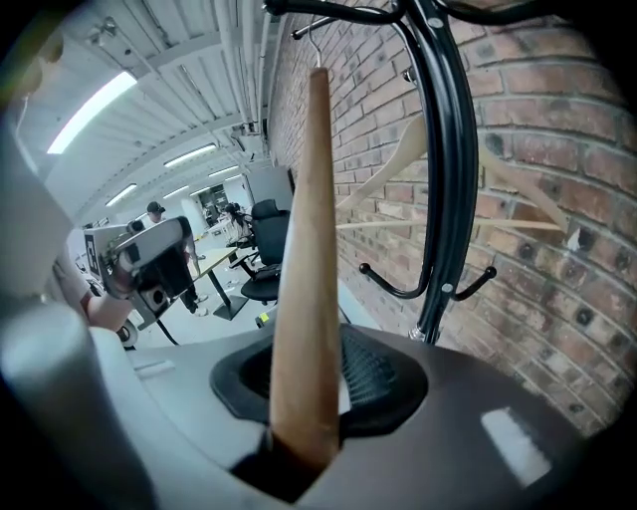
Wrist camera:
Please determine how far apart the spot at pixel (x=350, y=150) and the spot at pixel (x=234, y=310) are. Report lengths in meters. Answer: Roughly 2.011 meters.
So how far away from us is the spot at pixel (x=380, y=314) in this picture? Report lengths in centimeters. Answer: Roughly 76.2 centimeters.
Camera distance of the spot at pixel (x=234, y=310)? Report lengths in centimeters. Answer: Roughly 166.5 centimeters.
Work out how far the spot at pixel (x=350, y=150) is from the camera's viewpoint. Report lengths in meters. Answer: Roughly 0.530 meters.
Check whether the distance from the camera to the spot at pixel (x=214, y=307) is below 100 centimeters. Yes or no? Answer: No.
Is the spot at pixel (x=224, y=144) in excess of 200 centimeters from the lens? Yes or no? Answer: Yes.
